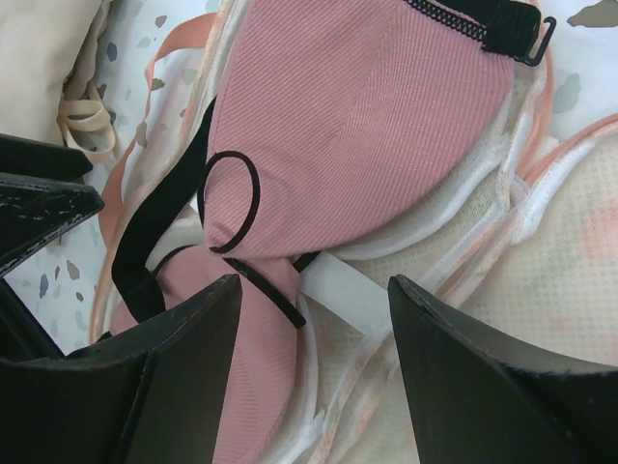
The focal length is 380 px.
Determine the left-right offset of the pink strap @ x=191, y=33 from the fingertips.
Left: 7.7 centimeters.
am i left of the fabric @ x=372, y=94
Yes.
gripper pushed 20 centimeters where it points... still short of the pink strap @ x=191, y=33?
No.
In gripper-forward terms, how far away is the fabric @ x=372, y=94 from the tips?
6.7 centimeters.
